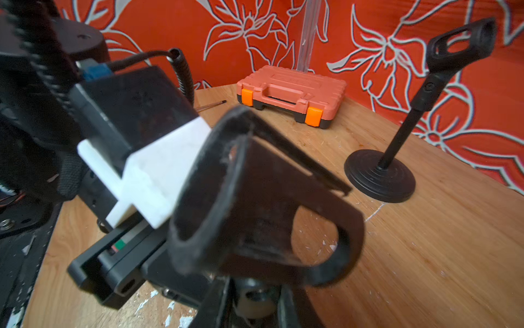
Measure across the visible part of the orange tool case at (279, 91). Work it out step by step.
Real span ≈ 27.5 cm
Endpoints: (238, 81), (340, 106)
Span in pixels = √((340 - 238)² + (106 - 81)²) = 105 px
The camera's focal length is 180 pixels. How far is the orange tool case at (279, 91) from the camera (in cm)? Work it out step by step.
Depth = focal length × real span / span in pixels = 180 × 27.5 / 105 = 47.1 cm
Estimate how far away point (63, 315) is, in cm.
19.0
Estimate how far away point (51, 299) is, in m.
0.200
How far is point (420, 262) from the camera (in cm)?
23.6
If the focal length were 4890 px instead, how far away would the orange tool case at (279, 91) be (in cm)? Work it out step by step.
Depth = focal length × real span / span in pixels = 4890 × 27.5 / 105 = 1280.7 cm
